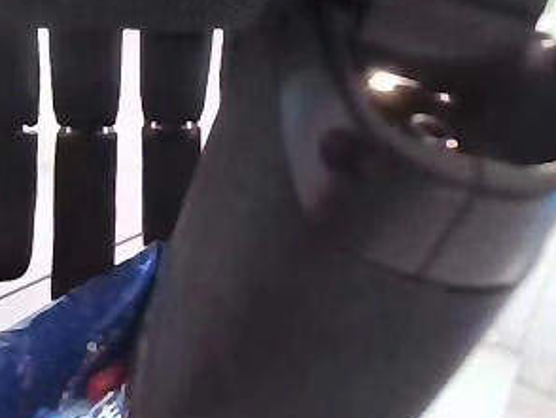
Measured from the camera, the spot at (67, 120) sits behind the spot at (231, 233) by 2.6 inches.
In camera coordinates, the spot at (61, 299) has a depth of 4.0 inches.
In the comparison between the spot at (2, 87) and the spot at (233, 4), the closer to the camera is the spot at (233, 4).
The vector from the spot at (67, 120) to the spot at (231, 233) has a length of 3.3 inches.
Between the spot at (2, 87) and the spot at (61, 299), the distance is 2.1 inches.
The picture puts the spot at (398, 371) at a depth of 2.7 inches.
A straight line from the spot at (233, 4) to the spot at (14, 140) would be 3.5 inches long.
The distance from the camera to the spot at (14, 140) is 5.0 inches.
